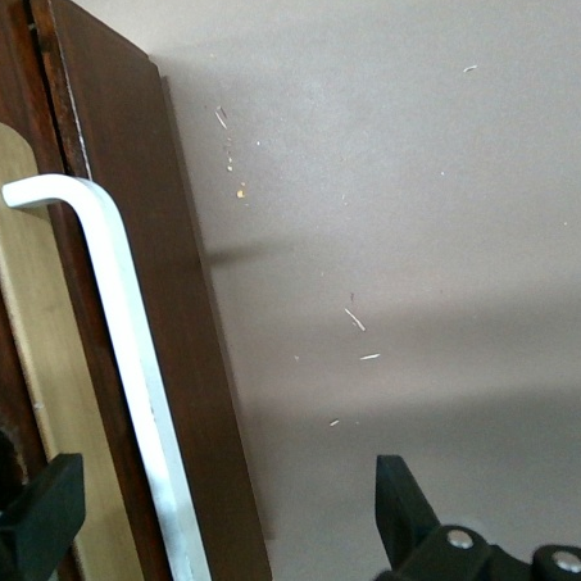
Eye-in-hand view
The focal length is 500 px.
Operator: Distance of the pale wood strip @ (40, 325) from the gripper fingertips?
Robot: 77 mm
